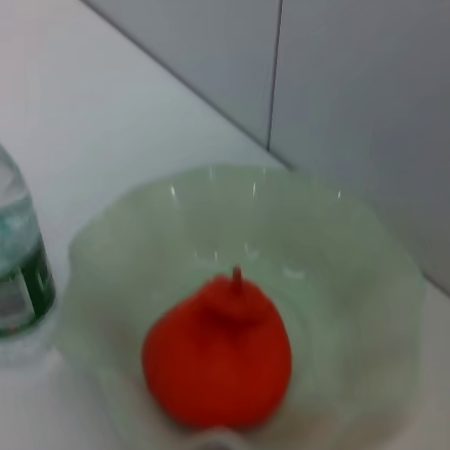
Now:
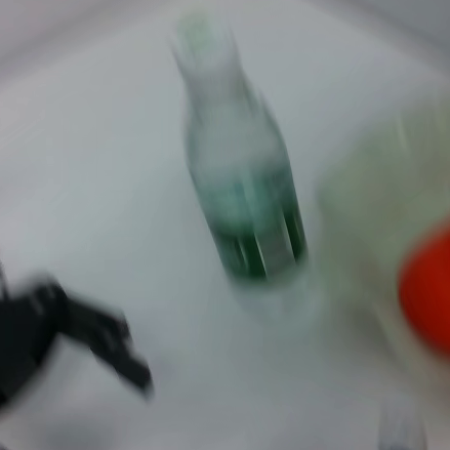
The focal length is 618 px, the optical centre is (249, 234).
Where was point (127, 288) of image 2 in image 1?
out of view
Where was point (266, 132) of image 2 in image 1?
[4, 182]
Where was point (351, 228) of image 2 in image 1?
[107, 281]
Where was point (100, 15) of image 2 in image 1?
out of view
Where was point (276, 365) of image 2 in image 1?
[4, 427]
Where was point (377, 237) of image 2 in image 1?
[137, 290]
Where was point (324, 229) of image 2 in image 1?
[75, 282]
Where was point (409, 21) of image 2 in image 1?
[207, 64]
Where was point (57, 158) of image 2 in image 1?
out of view
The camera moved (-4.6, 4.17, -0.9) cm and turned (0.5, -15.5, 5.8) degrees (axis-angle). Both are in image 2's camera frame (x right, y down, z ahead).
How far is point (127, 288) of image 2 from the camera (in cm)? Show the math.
Match in image 1: out of view, so can't triangulate
Depth by eye: about 48.3 cm
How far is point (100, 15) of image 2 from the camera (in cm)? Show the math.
Match in image 1: out of view, so can't triangulate
Depth by eye: about 75.0 cm
